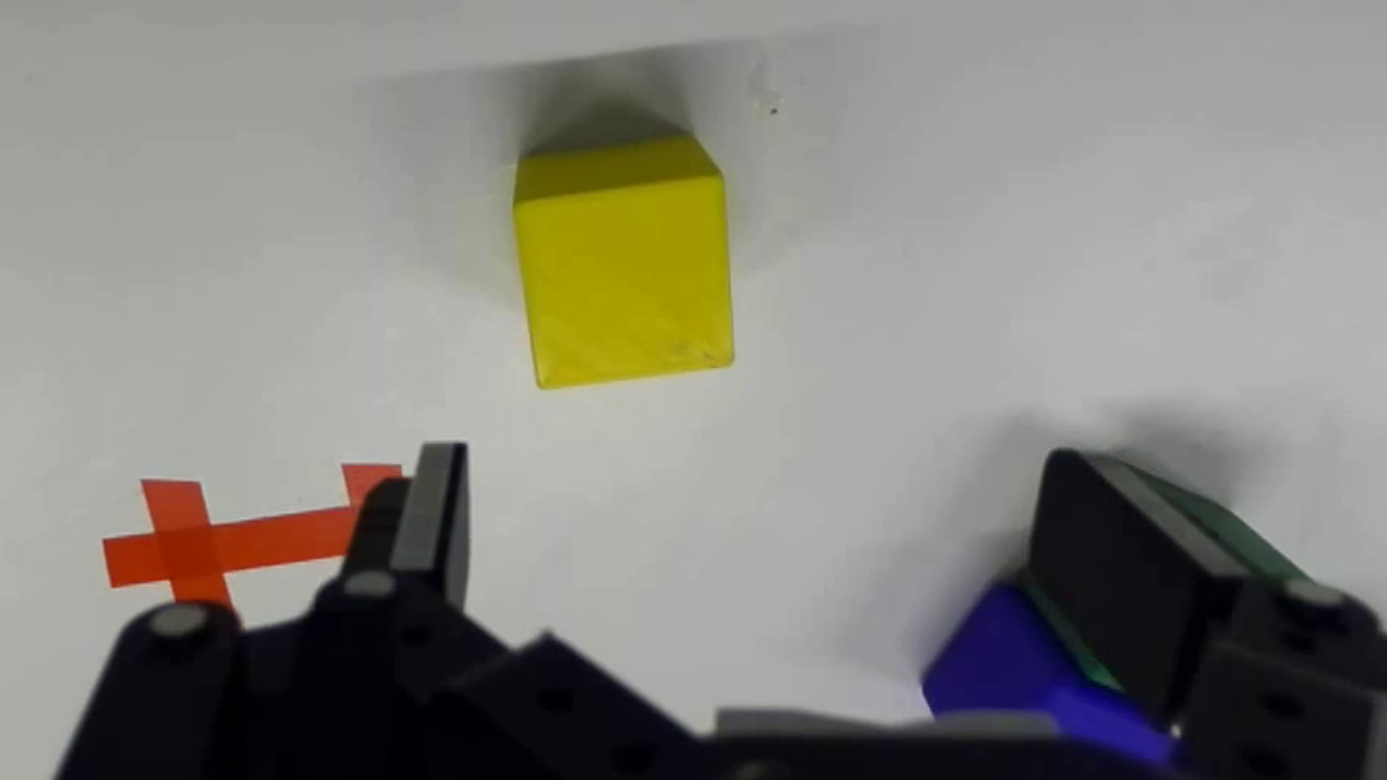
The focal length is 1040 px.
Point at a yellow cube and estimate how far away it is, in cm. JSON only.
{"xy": [617, 208], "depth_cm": 24.4}
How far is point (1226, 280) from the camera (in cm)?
30.3
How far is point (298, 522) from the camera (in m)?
0.334
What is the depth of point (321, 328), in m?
0.309
